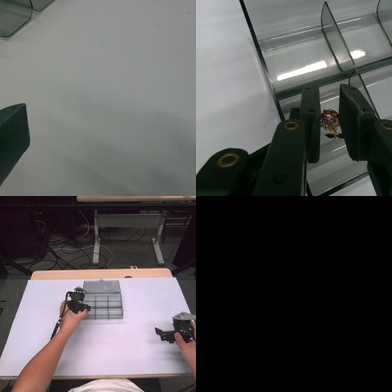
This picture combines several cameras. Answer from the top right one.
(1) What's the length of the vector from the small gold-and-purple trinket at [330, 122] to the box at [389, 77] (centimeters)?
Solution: 8.6 centimeters
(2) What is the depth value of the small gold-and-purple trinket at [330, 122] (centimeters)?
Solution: 9.9 centimeters
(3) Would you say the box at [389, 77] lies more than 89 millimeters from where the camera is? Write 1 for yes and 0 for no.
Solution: 1
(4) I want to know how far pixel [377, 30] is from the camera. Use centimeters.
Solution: 15.9 centimeters
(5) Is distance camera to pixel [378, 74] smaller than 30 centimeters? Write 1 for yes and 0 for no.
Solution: 1
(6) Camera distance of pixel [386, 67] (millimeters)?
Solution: 148 millimeters
